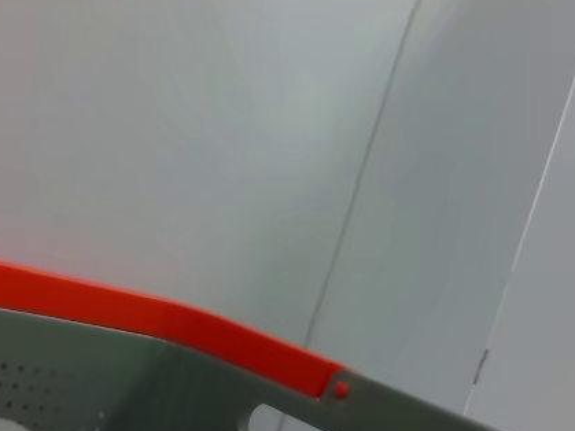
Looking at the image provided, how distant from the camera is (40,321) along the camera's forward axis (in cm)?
44.9

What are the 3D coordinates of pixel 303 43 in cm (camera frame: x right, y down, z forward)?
(1.1, -12.2, 60.1)

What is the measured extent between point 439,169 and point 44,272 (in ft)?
1.463

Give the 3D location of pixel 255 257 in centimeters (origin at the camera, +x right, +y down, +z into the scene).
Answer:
(-2.3, 3.1, 60.9)

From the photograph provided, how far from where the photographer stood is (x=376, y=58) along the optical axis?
67.2 centimetres

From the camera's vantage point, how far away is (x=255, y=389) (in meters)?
0.488

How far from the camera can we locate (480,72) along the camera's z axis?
2.666ft

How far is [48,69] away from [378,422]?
0.838ft

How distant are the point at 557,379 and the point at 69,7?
2.307ft

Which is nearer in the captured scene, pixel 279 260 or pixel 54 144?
pixel 54 144

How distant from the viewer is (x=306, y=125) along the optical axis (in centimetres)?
62.2

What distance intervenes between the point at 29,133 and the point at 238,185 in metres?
0.172

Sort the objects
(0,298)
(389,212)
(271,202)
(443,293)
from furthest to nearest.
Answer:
(443,293)
(389,212)
(271,202)
(0,298)

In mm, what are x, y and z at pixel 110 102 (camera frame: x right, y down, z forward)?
(-102, -65, 480)

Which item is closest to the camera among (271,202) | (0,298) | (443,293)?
(0,298)

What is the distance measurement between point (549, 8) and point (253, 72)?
456 millimetres

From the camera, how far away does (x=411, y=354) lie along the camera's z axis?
0.837m

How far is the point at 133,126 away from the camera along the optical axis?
0.497m

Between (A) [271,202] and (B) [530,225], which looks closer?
(A) [271,202]

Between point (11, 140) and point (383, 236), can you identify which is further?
point (383, 236)

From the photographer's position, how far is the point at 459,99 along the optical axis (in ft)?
2.593

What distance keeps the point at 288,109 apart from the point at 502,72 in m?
0.329

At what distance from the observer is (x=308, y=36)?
0.602 m
